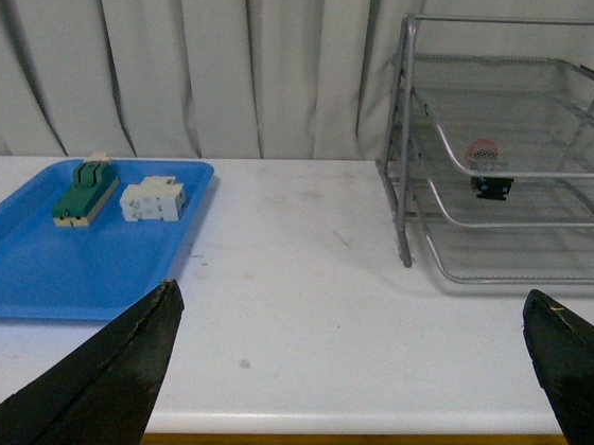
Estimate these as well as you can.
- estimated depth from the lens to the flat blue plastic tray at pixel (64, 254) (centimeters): 51.6
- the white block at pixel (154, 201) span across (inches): 3.4
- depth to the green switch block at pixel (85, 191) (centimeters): 59.0
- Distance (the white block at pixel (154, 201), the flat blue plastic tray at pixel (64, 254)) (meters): 0.124
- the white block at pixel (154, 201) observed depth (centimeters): 56.5
